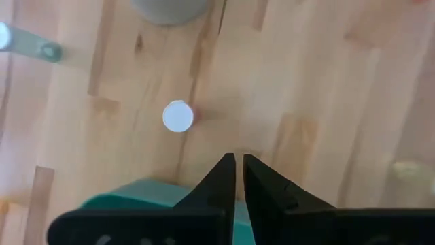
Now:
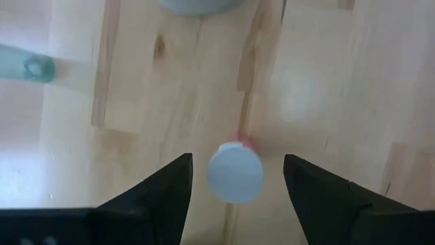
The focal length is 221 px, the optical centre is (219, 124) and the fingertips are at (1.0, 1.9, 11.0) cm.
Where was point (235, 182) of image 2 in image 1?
[178, 120]
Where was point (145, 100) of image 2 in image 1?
[128, 79]
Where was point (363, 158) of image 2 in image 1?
[265, 121]
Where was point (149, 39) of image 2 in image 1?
[132, 37]
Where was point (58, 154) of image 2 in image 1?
[62, 114]
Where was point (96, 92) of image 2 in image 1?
[93, 71]
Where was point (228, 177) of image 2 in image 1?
[174, 119]
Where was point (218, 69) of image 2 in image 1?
[177, 62]
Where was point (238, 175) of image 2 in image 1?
[179, 117]
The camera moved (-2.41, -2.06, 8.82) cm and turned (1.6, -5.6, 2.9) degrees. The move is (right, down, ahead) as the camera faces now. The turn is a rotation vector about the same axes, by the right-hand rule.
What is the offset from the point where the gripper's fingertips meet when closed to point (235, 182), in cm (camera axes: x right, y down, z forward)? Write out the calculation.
Match in image 1: (178, 120)
Lens distortion: small
Corrected for the turn = (178, 120) rotated by (-1.6, 5.6, -2.9) degrees = (200, 128)
Disparity in y = 128 - 182 = -54 px
Pixels from centre = 128 - 124 = 4 px
Depth = (focal length * move down - pixels from centre * move ahead) / disparity = (221 * (-2.06) - 4 * 8.82) / (-54) = (-455.26 - 35.28) / (-54) = -490.54 / (-54) = 9.1 cm
Right of the camera = (x - centre x) * depth / focal length = (235 - 219) * 9.1 / 221 = 0.7 cm
Down from the camera = (y - centre y) * depth / focal length = (182 - 124) * 9.1 / 221 = 2.4 cm
From the fingertips = (right, down, depth) - fingertips = (0.7, 2.4, 9.1) - (1.0, 1.9, 11.0) = (-0.3, 0.5, -1.9) cm
Between the fingers? yes
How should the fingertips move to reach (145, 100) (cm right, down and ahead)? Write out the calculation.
Match in image 1: (128, 79)
Lens distortion: small
Corrected for the turn = (128, 79) rotated by (-1.6, 5.6, -2.9) degrees = (151, 91)
Disparity in y = 91 - 100 = -9 px, too small to triangulate
Depth ~ 16.5 cm
Right of the camera = (x - centre x) * depth / focal length = (145 - 219) * 16.5 / 221 = -5.5 cm
Down from the camera = (y - centre y) * depth / focal length = (100 - 124) * 16.5 / 221 = -1.8 cm
From the fingertips = (right, down, depth) - fingertips = (-5.5, -1.8, 16.5) - (1.0, 1.9, 11.0) = (-6.5, -3.7, 5.5) cm
Between the fingers? no
